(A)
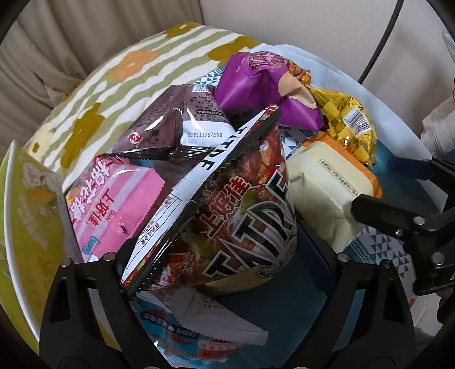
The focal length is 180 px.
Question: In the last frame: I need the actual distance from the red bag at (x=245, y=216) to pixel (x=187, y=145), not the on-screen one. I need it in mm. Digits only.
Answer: 63

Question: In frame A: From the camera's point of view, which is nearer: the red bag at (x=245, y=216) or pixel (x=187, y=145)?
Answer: red bag at (x=245, y=216)

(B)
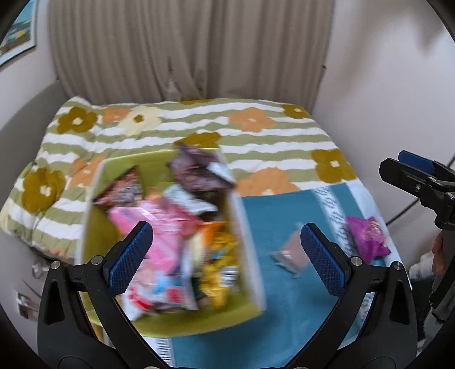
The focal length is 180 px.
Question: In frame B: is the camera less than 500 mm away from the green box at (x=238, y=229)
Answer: Yes

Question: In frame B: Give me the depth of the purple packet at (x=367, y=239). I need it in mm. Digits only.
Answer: 276

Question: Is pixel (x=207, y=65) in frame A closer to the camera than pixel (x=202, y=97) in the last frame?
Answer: Yes

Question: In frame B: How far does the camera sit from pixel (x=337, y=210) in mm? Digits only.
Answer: 390

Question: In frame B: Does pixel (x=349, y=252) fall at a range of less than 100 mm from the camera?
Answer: No

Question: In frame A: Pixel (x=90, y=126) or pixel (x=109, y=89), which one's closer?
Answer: pixel (x=90, y=126)

